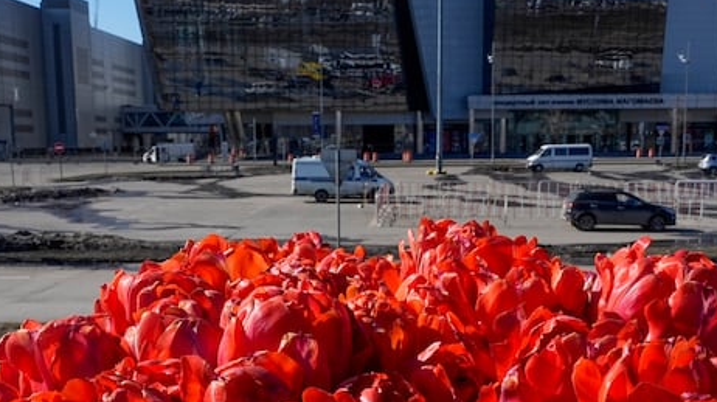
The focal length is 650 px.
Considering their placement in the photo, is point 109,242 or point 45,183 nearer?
point 109,242

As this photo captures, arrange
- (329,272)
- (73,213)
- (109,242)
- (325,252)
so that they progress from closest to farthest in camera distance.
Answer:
(329,272) → (325,252) → (109,242) → (73,213)

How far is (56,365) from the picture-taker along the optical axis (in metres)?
1.74

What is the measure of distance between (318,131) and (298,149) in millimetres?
16448

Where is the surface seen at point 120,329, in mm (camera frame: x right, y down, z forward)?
(-751, 410, 2179)

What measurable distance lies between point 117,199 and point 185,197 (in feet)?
9.77

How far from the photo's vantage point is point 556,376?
5.02ft

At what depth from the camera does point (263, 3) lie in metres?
74.4

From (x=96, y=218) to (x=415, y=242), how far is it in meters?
24.5

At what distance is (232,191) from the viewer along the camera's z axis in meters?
34.7

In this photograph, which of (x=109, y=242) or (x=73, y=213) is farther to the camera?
(x=73, y=213)

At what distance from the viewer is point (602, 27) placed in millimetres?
69985

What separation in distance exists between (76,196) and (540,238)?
23.0m

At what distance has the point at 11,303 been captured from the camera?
12.4 m

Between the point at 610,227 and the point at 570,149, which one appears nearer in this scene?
the point at 610,227

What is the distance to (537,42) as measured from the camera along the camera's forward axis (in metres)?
70.3

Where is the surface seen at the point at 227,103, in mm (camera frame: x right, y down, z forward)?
(-14730, -11171, 76356)

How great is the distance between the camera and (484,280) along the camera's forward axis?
7.34ft

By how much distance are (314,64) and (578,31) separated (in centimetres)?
2993

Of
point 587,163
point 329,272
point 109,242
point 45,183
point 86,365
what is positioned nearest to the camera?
point 86,365

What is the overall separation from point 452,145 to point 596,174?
3148cm

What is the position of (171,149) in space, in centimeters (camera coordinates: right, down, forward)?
(-1809, -504, 6621)

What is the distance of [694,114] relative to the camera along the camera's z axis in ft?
232
